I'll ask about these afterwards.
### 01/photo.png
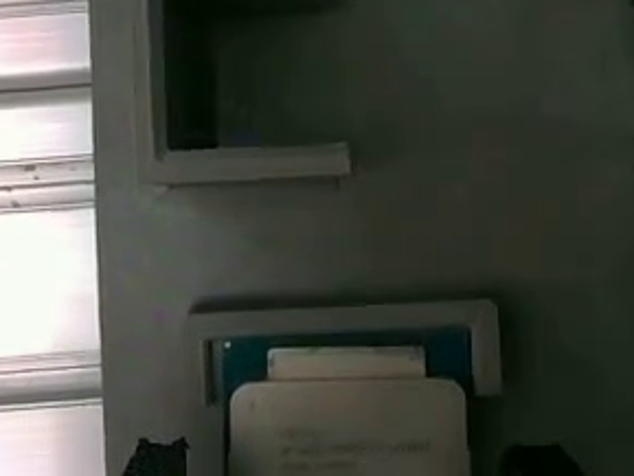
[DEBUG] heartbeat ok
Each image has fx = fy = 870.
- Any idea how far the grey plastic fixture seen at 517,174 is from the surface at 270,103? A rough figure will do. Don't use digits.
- five centimetres
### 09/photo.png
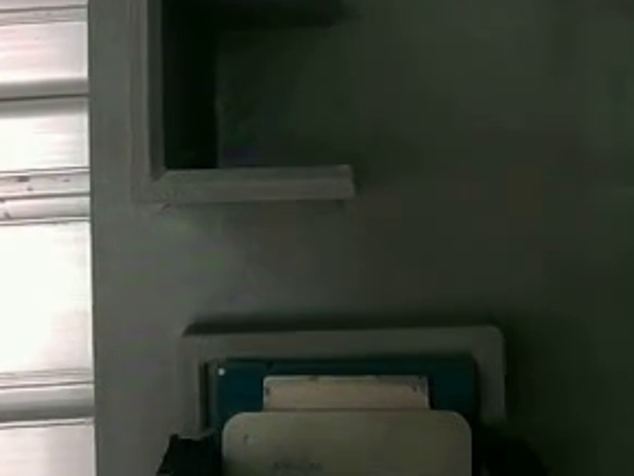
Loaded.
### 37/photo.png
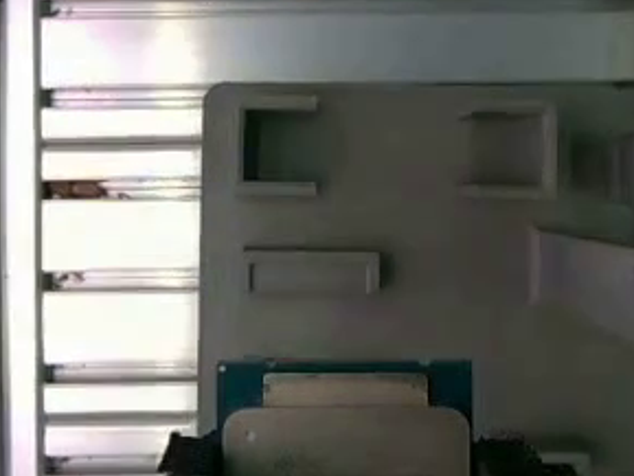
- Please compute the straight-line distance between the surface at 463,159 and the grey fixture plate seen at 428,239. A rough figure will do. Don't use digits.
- four centimetres
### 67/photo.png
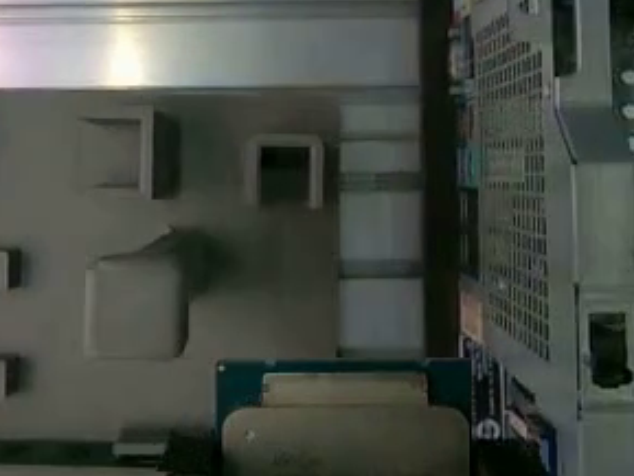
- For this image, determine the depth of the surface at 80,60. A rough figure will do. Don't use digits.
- thirty-nine centimetres
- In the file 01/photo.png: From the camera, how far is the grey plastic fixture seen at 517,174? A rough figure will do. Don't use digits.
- seventeen centimetres
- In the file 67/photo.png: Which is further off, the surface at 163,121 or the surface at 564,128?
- the surface at 163,121
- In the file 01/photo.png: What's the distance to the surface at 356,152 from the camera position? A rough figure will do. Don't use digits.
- seventeen centimetres
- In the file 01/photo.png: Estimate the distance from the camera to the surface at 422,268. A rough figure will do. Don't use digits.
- seventeen centimetres
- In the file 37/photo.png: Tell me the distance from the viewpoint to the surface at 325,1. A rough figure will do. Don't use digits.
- thirty-seven centimetres
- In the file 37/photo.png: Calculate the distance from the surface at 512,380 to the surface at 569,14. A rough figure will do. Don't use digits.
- sixteen centimetres
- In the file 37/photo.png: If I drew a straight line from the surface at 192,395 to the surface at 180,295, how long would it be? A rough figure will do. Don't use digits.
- four centimetres
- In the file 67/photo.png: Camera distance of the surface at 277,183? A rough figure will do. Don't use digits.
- thirty-eight centimetres
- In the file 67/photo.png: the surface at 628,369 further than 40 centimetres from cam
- no
